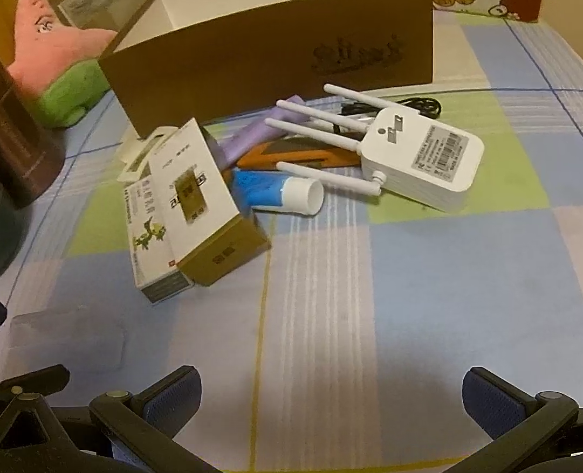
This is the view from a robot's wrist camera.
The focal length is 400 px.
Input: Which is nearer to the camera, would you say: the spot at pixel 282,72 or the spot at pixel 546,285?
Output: The spot at pixel 546,285
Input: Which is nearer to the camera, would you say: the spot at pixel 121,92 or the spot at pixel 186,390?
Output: The spot at pixel 186,390
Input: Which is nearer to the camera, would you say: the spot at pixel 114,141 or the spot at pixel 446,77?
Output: The spot at pixel 446,77
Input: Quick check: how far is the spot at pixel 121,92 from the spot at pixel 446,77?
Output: 0.359 m
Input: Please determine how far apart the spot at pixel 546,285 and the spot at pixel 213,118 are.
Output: 0.372 m
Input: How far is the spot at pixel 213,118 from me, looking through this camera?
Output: 0.440 m
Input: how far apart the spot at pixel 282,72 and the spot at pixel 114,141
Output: 0.239 m
